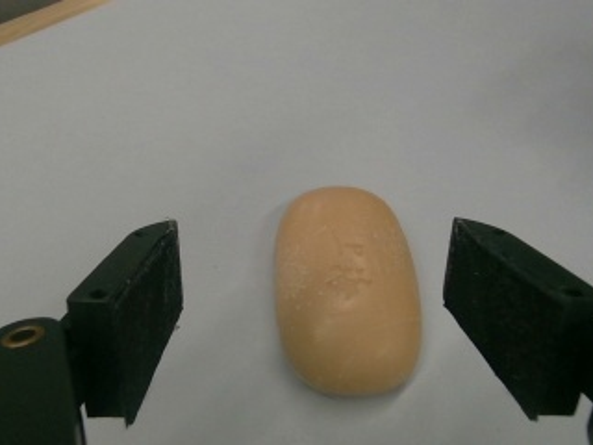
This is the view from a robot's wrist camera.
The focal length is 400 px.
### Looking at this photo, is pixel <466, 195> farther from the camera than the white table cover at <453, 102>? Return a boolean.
False

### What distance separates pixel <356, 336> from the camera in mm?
148

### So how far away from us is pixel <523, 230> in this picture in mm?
200

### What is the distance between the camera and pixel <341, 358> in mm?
146

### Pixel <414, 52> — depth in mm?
280

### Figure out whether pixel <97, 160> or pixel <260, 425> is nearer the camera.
pixel <260, 425>

